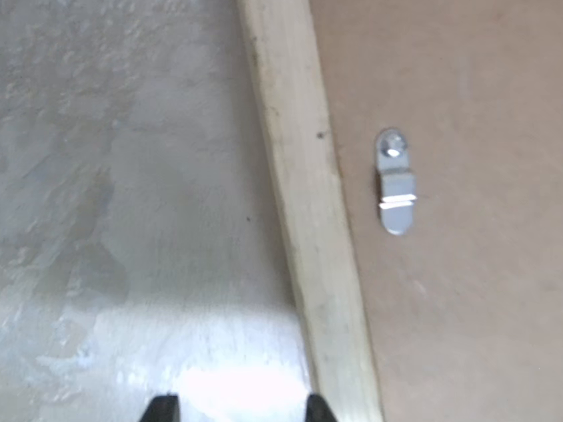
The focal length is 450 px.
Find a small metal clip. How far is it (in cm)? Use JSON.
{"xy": [398, 188], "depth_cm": 10.5}
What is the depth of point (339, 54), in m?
0.101
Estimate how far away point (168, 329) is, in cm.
12.6
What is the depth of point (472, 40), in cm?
10.2
